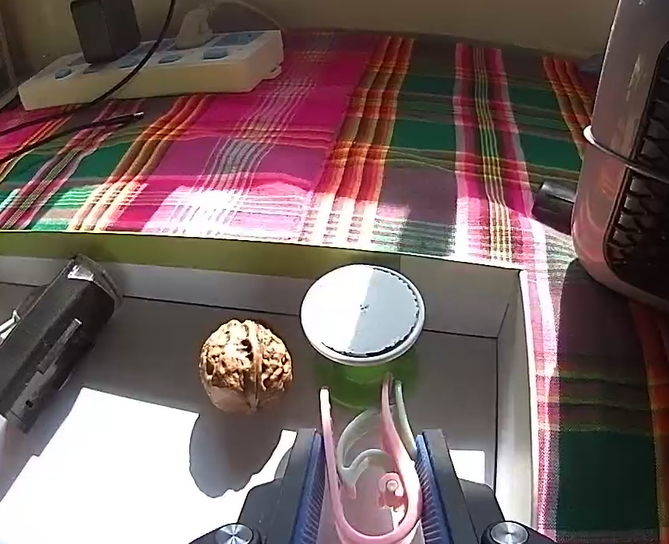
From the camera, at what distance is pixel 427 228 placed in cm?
20.7

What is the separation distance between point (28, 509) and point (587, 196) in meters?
0.230

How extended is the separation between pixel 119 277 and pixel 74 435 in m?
0.064

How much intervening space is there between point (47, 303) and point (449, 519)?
0.493 feet

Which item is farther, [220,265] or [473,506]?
[220,265]

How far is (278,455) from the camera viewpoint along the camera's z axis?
5.36 inches

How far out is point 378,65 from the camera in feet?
1.152

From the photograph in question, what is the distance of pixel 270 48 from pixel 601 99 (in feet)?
0.887

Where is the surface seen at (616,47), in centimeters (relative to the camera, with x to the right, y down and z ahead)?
(9.0, -7.7, 12.5)

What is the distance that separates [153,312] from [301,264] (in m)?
0.068

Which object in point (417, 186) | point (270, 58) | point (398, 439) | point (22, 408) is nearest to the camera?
point (398, 439)

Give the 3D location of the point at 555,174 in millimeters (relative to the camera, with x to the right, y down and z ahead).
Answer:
(119, -56, 239)

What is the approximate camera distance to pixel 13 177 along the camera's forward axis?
0.285m

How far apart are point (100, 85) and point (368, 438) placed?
0.365 m

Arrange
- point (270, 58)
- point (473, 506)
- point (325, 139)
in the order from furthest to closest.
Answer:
point (270, 58) > point (325, 139) > point (473, 506)

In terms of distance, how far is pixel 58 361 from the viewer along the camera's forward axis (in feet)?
0.485

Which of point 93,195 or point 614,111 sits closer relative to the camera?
point 614,111

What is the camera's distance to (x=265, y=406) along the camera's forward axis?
0.140 m

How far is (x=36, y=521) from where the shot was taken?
12.1 cm

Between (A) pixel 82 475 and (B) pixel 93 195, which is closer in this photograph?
(A) pixel 82 475

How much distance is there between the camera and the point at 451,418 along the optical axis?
14.1cm

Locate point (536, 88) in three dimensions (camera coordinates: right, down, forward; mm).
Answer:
(148, -142, 320)

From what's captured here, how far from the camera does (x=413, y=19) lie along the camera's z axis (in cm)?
39.5
